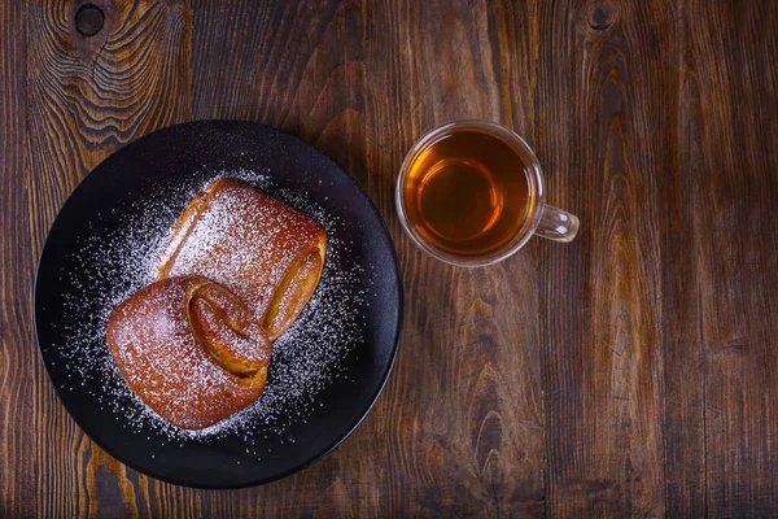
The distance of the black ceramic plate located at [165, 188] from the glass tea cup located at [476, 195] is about 19.2 cm.
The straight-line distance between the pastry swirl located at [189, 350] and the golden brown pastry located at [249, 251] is 6.9 cm.
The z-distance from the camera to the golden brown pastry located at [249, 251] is 62.7 cm.
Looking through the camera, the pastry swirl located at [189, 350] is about 60.6 cm away.
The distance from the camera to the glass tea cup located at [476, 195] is 63.9 cm.
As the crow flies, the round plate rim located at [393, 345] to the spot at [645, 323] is 16.9 cm.
